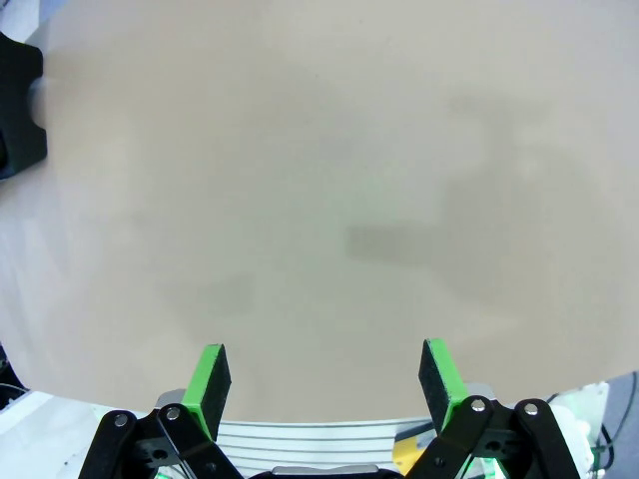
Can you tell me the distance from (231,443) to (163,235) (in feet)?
1.517

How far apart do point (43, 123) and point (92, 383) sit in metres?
0.402

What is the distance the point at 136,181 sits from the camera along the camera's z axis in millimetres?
350

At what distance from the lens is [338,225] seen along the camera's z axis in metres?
0.308

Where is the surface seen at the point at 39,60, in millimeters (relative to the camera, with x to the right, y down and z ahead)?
(-387, -260, 343)

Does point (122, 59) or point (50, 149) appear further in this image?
point (50, 149)

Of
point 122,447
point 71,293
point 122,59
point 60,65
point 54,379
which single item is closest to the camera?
point 122,447

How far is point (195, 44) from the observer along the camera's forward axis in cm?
29.5

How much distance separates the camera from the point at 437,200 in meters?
0.281

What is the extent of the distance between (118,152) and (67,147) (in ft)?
0.331

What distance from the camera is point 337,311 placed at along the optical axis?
1.081ft

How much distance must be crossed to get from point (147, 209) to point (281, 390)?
242 millimetres

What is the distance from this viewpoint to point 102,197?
1.211 ft

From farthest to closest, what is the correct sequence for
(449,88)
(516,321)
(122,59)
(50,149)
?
1. (50,149)
2. (122,59)
3. (516,321)
4. (449,88)

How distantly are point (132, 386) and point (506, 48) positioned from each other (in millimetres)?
587

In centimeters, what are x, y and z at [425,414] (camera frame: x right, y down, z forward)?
(11.0, 17.1, 33.6)

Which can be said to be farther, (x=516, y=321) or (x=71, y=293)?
(x=71, y=293)

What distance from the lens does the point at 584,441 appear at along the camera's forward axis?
1.206 feet

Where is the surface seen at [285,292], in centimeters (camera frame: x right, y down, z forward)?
(-3.2, 4.2, 33.8)

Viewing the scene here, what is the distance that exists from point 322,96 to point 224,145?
101 mm

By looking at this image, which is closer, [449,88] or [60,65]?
[449,88]

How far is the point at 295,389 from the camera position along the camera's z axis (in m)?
0.367

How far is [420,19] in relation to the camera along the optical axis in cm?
24.4
